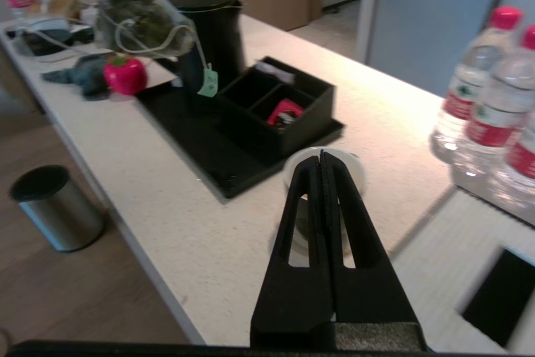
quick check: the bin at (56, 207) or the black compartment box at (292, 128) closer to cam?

The black compartment box.

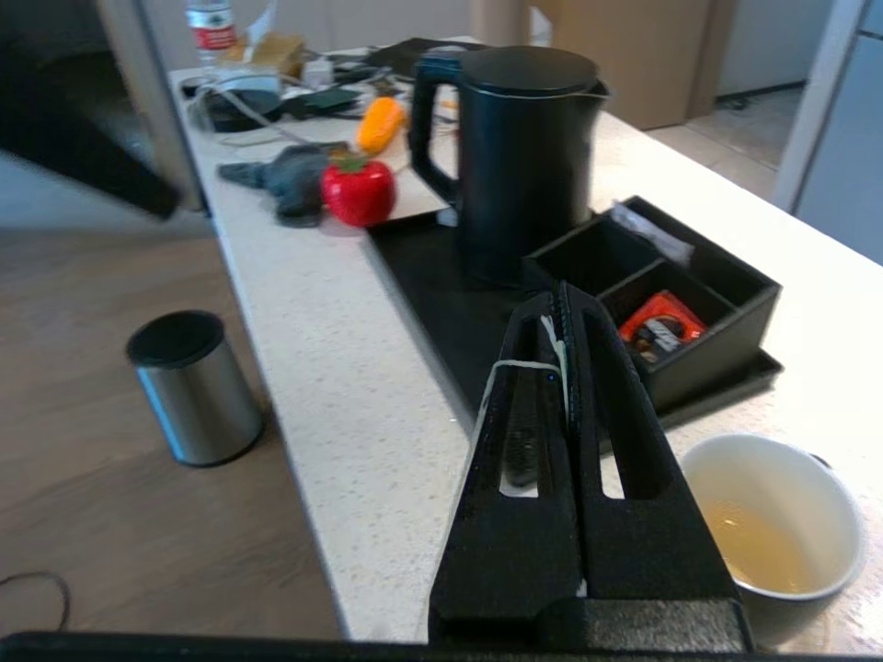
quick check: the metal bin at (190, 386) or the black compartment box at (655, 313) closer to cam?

The black compartment box.

